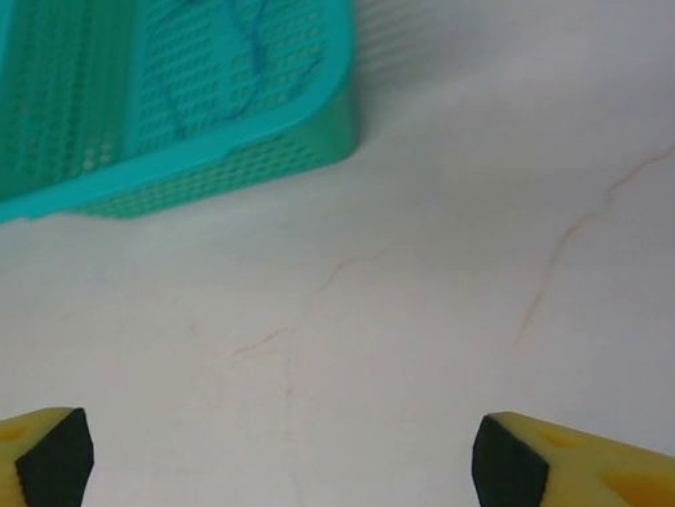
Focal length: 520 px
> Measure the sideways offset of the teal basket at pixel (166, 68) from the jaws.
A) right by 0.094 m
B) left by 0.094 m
B) left by 0.094 m
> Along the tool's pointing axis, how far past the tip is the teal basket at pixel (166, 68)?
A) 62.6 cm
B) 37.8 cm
B) 37.8 cm
